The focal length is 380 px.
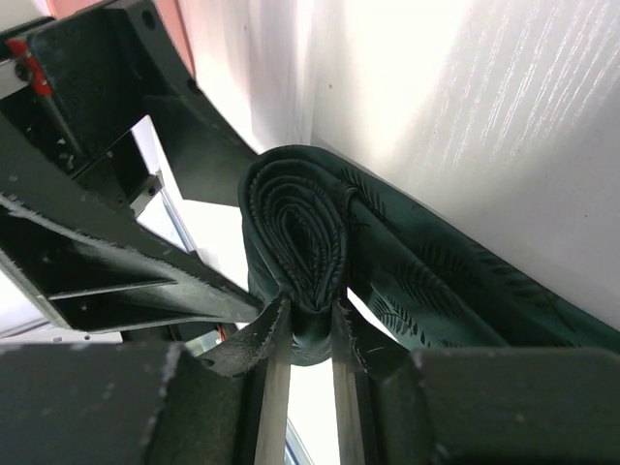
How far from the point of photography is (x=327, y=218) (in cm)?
16.8

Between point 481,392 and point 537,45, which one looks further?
point 537,45

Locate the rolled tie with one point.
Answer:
[295,228]

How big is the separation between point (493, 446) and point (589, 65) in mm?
90

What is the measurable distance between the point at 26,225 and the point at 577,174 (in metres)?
0.18

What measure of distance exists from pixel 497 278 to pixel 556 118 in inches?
2.02

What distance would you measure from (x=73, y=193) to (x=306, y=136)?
0.12 m

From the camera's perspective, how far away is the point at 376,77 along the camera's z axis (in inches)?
5.80

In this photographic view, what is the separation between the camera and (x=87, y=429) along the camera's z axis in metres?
0.04

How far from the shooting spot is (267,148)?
0.829ft

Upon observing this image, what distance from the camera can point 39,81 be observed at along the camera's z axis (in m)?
0.14

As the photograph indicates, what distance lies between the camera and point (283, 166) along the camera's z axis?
0.18m

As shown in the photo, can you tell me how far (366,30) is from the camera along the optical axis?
0.14m

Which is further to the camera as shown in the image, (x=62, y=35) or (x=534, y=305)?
(x=62, y=35)

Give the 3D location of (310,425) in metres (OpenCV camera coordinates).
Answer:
(-0.005, 0.202, 0.412)

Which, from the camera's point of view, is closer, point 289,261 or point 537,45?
point 537,45

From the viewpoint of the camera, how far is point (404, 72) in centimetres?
13.4

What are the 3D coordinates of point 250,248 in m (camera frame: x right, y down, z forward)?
(-0.028, 0.004, 0.166)
